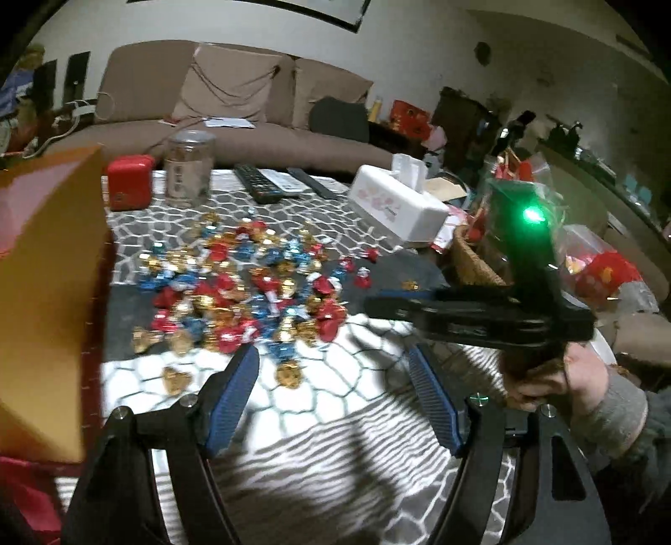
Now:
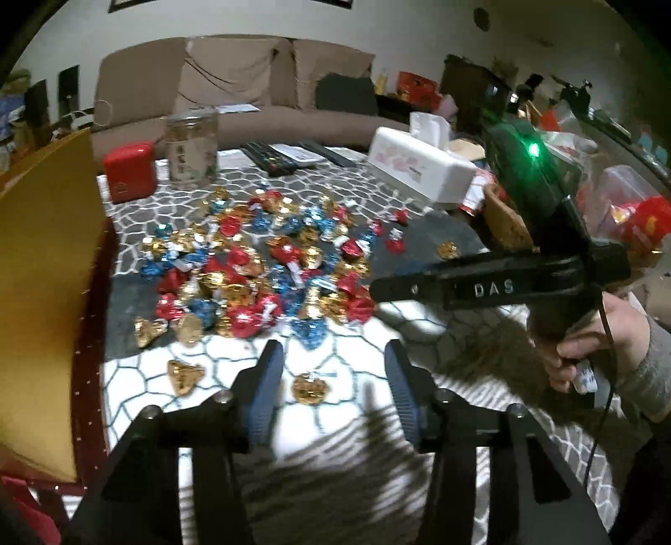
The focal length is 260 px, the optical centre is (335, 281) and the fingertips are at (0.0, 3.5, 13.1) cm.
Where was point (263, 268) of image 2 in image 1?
[246, 295]
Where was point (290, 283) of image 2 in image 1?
[267, 311]
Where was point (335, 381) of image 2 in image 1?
[298, 395]
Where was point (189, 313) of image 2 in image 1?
[182, 328]
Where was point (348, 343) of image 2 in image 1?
[311, 364]
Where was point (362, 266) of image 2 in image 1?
[331, 300]
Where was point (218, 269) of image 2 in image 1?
[207, 292]
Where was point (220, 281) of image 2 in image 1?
[210, 304]
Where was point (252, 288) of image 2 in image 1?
[235, 312]
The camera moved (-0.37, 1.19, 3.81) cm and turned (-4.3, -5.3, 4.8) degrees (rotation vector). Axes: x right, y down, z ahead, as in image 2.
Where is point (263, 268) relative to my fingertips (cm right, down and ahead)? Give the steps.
In image 1: (246, 295)
Lens distortion: too large to triangulate
Estimated depth ≈ 21.2 cm
Right of the camera = (x - centre x) * depth / focal length = (263 - 335) * 21.2 / 260 = -5.9 cm
Down from the camera = (y - centre y) * depth / focal length = (268 - 281) * 21.2 / 260 = -1.1 cm
Offset = (right, down, depth) - fingertips = (-5.9, -1.1, 21.2) - (0.0, 3.5, 13.1) = (-5.9, -4.6, 8.1) cm
Would closing now pinch that exact spot? no
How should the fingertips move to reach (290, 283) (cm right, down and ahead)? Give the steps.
In image 1: (267, 311)
Lens distortion: too large to triangulate
Estimated depth ≈ 20.5 cm
Right of the camera = (x - centre x) * depth / focal length = (290 - 335) * 20.5 / 260 = -3.5 cm
Down from the camera = (y - centre y) * depth / focal length = (283 - 281) * 20.5 / 260 = 0.2 cm
Offset = (right, down, depth) - fingertips = (-3.5, 0.2, 20.5) - (0.0, 3.5, 13.1) = (-3.5, -3.3, 7.4) cm
Would closing now pinch that exact spot? no
